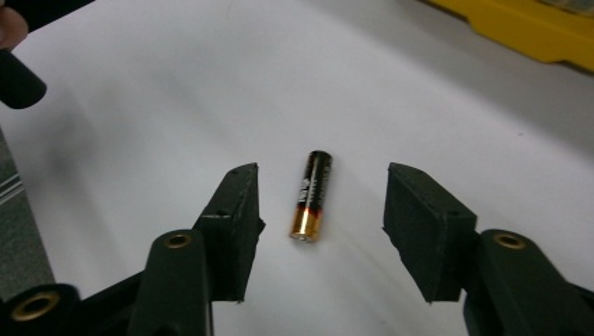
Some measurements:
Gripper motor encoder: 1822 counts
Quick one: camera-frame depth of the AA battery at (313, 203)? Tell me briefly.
Estimated at 15.4 centimetres.

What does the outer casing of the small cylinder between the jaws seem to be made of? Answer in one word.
Metal

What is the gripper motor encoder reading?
1822 counts

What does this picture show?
A small battery lies on a white surface between the two black jaws of a gripper, with part of a yellow object at the top right.

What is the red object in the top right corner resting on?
The object in the top right corner is yellow, not red, and it's on the white surface.

